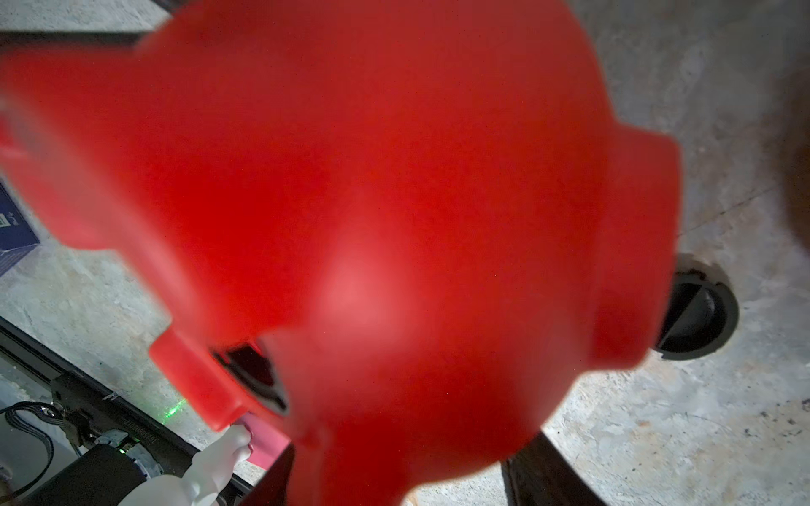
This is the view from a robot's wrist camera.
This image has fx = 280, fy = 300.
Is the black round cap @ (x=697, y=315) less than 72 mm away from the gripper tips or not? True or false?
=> False
